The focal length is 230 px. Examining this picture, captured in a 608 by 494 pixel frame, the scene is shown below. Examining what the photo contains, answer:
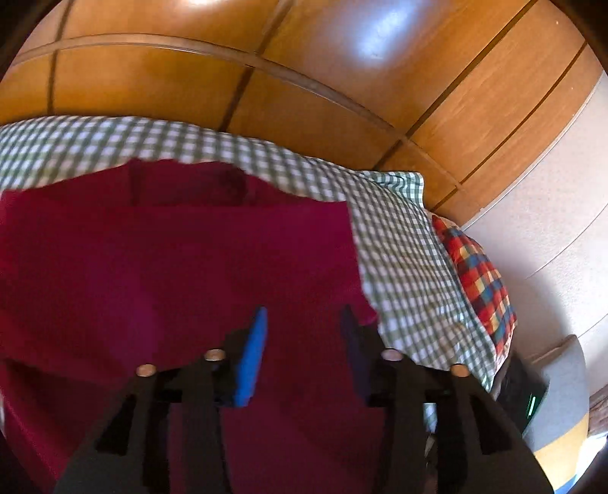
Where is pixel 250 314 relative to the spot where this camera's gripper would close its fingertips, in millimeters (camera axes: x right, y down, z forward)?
(-43, 14, 56)

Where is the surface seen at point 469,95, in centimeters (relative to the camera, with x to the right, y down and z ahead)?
(40.8, -39.0, 36.5)

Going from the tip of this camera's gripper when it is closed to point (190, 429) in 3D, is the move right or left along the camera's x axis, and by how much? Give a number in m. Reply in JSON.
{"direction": "left", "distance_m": 0.029}

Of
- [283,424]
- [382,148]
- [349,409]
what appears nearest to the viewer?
[283,424]

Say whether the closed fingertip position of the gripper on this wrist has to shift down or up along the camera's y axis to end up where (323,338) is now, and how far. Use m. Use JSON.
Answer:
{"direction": "down", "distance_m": 0.044}

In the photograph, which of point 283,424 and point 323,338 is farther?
point 323,338

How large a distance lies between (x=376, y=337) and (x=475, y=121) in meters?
0.684

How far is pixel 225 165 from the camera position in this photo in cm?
26.1

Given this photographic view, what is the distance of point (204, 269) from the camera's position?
0.185m

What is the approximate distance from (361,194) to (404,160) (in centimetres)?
22.2

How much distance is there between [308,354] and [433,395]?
147 millimetres

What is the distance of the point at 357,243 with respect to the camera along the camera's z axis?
34.2 cm

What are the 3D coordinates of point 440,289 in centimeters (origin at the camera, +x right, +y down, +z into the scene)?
(28.7, 7.2, 42.9)

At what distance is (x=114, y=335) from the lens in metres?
0.118

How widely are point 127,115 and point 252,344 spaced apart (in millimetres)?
439

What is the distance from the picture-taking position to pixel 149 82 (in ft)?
0.803

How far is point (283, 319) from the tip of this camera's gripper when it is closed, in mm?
77

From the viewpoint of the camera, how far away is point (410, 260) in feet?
1.364

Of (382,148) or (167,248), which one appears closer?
(167,248)

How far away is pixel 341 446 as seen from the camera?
6.23 inches

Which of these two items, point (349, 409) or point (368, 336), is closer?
point (368, 336)

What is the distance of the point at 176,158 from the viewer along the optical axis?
0.233 metres

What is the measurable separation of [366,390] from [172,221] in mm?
200

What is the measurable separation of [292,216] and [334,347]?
0.485 feet

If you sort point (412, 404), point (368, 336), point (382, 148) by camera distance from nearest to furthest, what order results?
point (412, 404)
point (368, 336)
point (382, 148)

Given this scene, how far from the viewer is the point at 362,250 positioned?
1.108 feet

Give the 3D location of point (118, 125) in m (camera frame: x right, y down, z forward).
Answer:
(-0.246, -0.173, 0.207)
